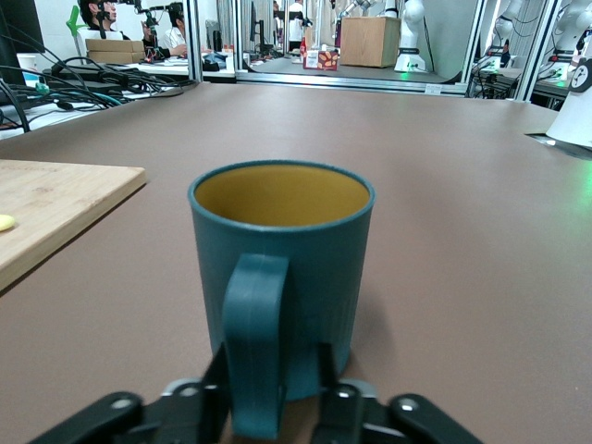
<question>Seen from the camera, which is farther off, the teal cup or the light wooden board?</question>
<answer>The light wooden board</answer>
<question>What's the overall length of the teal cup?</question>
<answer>Roughly 4.3 inches</answer>
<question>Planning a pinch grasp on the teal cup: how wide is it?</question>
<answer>Roughly 2.5 inches</answer>
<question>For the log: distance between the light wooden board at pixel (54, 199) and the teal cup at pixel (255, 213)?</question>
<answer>Roughly 10.1 inches</answer>
